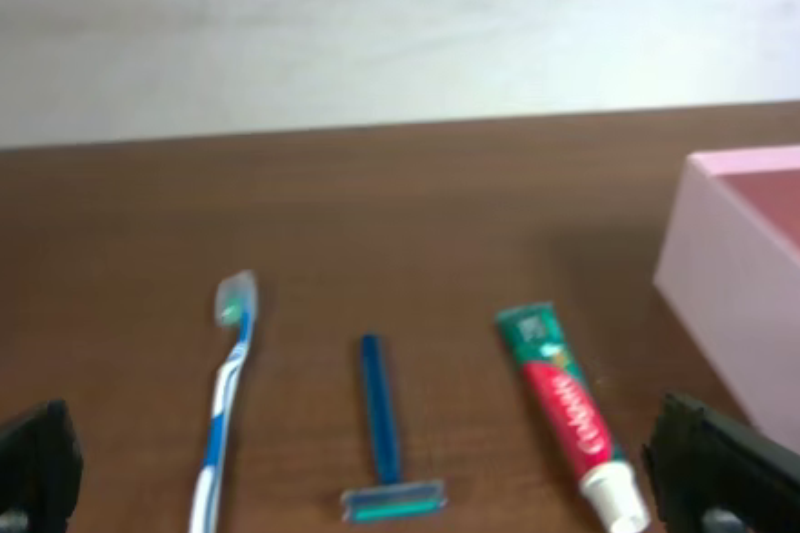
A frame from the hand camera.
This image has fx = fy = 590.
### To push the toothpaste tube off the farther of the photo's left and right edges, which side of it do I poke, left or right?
right

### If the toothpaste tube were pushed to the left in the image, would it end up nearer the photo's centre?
yes

